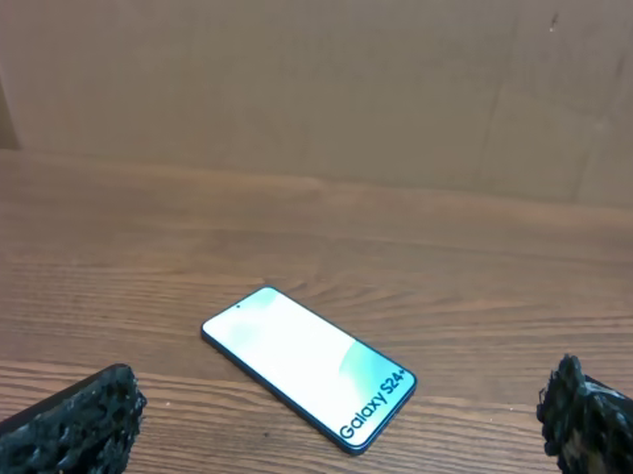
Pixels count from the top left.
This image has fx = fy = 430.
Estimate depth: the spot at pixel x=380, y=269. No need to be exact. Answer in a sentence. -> The spot at pixel x=380, y=269 appears at a camera distance of 429 millimetres.
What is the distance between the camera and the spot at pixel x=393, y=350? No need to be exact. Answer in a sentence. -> The distance from the camera to the spot at pixel x=393, y=350 is 332 millimetres.
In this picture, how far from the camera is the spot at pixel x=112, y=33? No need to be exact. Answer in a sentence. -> The distance between the lens and the spot at pixel x=112, y=33 is 572 millimetres.
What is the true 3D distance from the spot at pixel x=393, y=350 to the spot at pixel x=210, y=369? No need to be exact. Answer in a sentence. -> The 3D distance between the spot at pixel x=393, y=350 and the spot at pixel x=210, y=369 comes to 138 millimetres.
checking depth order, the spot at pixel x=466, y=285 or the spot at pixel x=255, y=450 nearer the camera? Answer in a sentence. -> Weighing the spot at pixel x=466, y=285 against the spot at pixel x=255, y=450 for camera distance, the nearer is the spot at pixel x=255, y=450.
